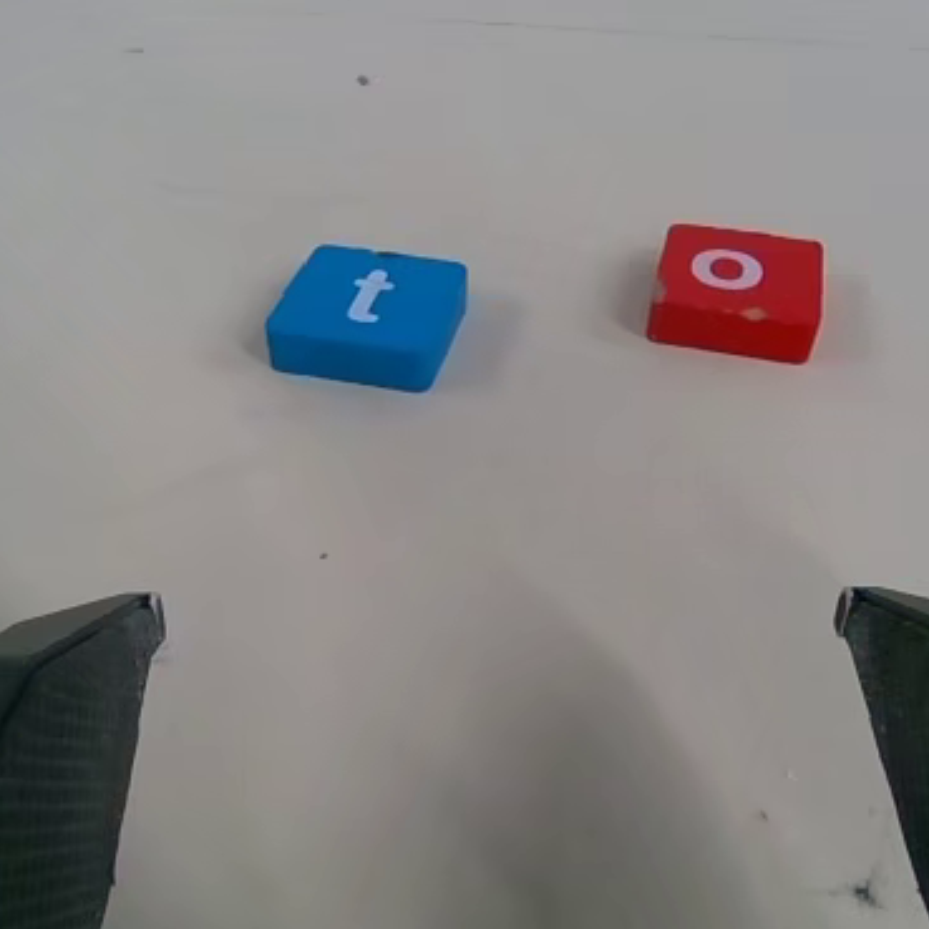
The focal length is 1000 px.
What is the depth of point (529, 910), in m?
0.114
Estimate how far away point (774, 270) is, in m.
0.188
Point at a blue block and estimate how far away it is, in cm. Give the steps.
Location: (361, 318)
Edges: (281, 303), (458, 330)
Size in the image = √((458 - 281)² + (330 - 303)²) = 179 px
Physical size ≈ 3.3 cm
Depth = focal length · physical size / size in the image = 1000 · 3.3 / 179 = 18.4 cm
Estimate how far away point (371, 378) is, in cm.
18.1
